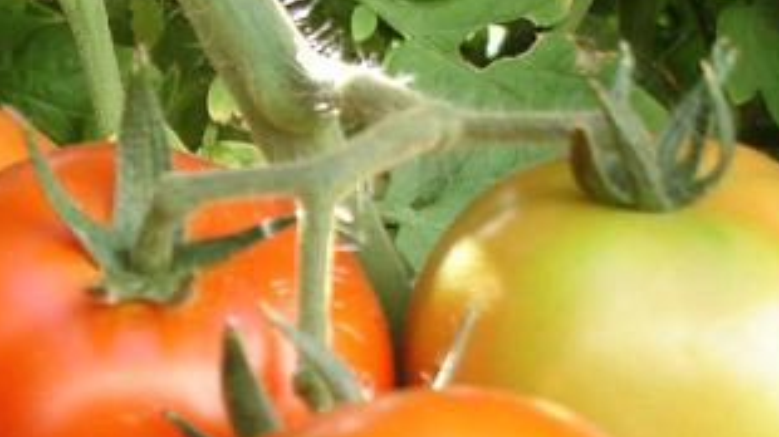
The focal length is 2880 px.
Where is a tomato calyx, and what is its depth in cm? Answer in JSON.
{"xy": [131, 212], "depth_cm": 37.2}
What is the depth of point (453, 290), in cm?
38.2
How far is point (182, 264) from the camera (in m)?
0.366
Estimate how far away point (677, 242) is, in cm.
36.7
